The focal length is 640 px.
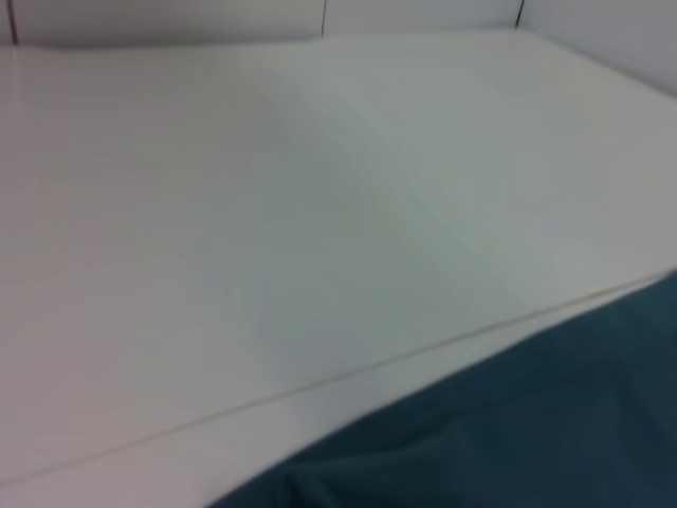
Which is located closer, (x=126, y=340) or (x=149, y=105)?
(x=126, y=340)

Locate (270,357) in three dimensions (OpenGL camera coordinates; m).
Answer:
(-0.036, -0.059, -0.382)

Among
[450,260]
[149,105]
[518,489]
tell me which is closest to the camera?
[518,489]

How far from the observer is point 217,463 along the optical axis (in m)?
0.32

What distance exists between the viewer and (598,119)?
775 mm

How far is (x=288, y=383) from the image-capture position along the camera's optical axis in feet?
1.20

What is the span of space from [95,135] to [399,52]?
1.533 ft

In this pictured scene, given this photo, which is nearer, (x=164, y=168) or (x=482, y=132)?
(x=164, y=168)

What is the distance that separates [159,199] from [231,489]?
10.60 inches

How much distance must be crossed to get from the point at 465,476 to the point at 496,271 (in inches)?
7.61

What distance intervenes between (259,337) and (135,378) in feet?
0.25

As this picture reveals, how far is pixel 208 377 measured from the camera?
364 mm

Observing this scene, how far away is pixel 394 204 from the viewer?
54.8 cm

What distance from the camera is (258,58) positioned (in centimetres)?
80.5

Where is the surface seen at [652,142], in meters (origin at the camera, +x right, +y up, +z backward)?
(0.361, 0.130, -0.733)

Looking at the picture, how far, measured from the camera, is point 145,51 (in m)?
0.78

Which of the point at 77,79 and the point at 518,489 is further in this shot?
the point at 77,79

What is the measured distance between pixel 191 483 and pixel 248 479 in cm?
2.6

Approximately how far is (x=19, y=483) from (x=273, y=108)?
0.47 metres

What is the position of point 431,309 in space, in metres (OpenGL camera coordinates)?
(0.068, -0.035, -0.437)

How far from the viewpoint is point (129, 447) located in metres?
0.32

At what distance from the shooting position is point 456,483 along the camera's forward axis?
0.32 metres

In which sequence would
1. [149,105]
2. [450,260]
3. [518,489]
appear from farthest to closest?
1. [149,105]
2. [450,260]
3. [518,489]
